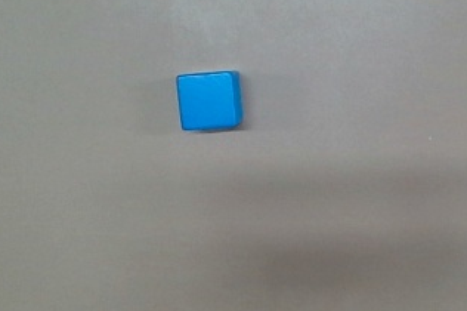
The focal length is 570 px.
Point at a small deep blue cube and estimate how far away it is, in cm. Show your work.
Position in the image: (210, 95)
Endpoints: (179, 104), (240, 98)
Size in the image = sqrt((240 - 179)^2 + (104 - 98)^2) = 61 px
Real size: about 5.4 cm
Depth = focal length * real size / size in the image = 570 * 5.4 / 61 = 50.5 cm
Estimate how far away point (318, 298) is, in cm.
58.6
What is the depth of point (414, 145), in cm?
56.3
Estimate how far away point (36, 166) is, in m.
0.568
